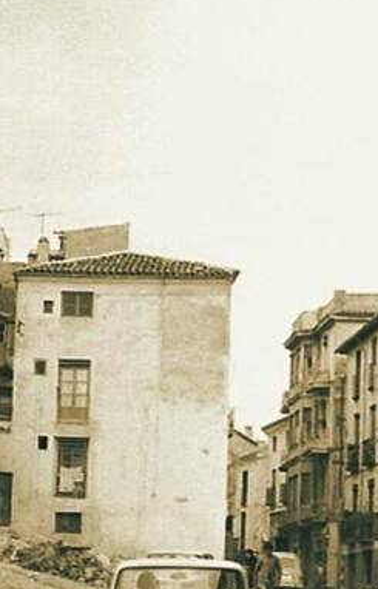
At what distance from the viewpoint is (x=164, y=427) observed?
55.0 m

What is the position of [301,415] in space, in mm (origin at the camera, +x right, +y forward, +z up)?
(6161, 78407, -6613)

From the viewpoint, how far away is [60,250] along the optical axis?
65.0 m

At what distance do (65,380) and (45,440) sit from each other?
2484 millimetres

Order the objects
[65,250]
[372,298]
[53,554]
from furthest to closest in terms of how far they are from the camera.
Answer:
[372,298] > [65,250] > [53,554]

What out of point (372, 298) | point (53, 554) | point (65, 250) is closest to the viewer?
point (53, 554)

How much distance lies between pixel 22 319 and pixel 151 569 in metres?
41.7

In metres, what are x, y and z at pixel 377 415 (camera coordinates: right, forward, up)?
(8.64, 65.70, -5.55)

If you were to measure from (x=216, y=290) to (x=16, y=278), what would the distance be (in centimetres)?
805

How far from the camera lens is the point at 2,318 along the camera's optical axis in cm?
6349

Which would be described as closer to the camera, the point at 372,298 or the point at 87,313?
the point at 87,313

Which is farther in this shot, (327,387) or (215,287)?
(327,387)

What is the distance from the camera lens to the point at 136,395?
55.4 meters

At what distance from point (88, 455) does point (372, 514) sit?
15.1 metres

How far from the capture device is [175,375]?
5527 centimetres

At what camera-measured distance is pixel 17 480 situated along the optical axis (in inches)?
2182

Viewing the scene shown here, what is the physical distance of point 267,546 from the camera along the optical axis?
2879 cm

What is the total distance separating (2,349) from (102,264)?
9.11m

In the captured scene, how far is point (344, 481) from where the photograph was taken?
71.4 metres

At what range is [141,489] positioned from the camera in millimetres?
54408

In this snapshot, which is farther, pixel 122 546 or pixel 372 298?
pixel 372 298

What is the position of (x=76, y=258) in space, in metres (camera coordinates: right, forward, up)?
(-4.74, 61.05, 1.51)

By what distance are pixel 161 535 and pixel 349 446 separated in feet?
60.9
